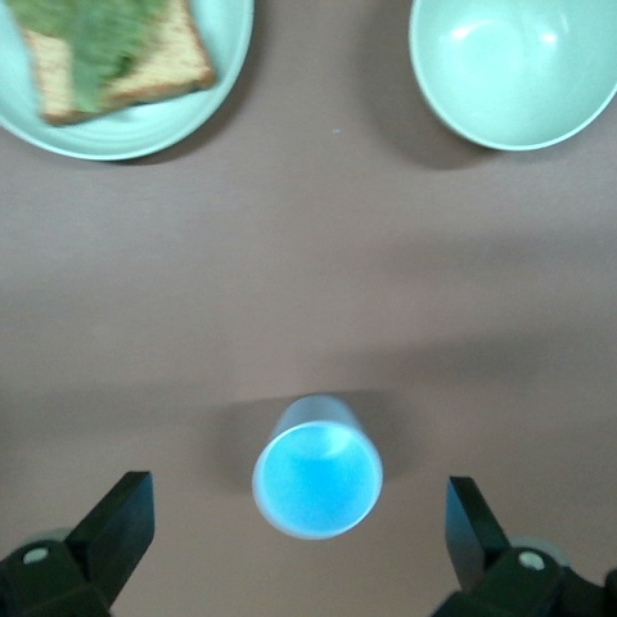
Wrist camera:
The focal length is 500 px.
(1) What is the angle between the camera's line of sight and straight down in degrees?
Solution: 9 deg
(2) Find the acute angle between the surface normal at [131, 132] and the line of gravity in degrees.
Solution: 12 deg
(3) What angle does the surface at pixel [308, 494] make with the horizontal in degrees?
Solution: 82 deg
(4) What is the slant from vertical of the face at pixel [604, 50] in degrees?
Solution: 34 deg
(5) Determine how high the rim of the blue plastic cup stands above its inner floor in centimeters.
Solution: 7.8cm
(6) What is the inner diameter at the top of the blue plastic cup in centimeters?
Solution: 7.3cm
